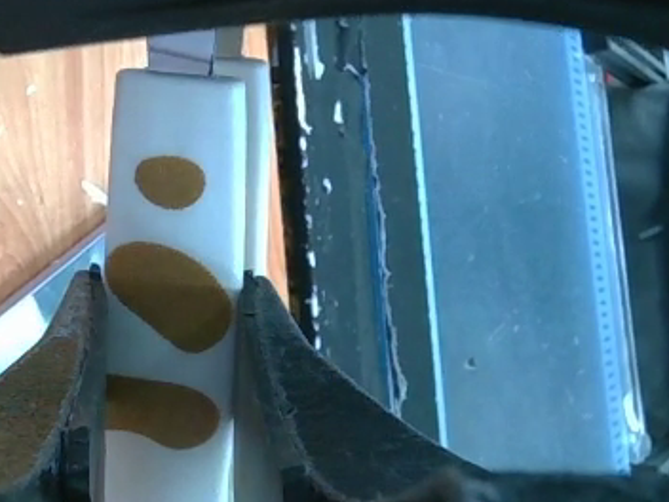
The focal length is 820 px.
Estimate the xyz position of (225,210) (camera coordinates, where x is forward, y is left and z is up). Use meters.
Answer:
(0.126, 0.017, 0.006)

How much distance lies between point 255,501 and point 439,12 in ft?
0.19

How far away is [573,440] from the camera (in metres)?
0.71

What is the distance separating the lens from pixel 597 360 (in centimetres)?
79.2

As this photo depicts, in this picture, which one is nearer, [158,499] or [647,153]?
[158,499]

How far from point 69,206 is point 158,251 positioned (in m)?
0.17

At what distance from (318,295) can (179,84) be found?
302 millimetres

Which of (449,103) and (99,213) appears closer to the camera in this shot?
(99,213)

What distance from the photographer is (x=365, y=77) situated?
473mm

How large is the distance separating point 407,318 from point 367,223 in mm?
65

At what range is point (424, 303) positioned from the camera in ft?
1.67

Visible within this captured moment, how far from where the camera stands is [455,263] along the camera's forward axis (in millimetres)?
555

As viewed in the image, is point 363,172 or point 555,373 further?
point 555,373

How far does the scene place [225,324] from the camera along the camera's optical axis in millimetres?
129

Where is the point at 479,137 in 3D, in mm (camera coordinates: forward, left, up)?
(610, -101, 82)

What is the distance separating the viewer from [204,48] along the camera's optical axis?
12.1 cm

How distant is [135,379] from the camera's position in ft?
0.42

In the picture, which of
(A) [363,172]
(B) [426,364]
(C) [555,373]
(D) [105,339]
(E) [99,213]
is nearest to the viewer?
(D) [105,339]

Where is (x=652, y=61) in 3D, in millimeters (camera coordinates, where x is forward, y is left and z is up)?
(997, -357, 217)

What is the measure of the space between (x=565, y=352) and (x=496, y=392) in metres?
0.15

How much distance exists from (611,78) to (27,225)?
31.91 inches

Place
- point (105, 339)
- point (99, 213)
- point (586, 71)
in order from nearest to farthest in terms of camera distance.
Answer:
point (105, 339) < point (99, 213) < point (586, 71)

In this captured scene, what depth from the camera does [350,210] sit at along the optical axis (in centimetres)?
45.1
